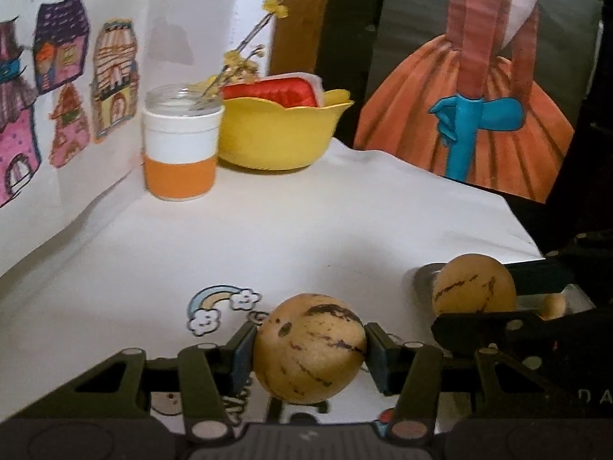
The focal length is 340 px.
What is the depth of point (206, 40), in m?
0.39
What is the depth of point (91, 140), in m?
0.22
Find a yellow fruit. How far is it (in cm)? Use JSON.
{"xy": [310, 345], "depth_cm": 12.7}
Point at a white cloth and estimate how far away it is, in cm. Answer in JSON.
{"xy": [348, 227], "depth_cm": 34.6}
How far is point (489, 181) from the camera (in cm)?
80.2
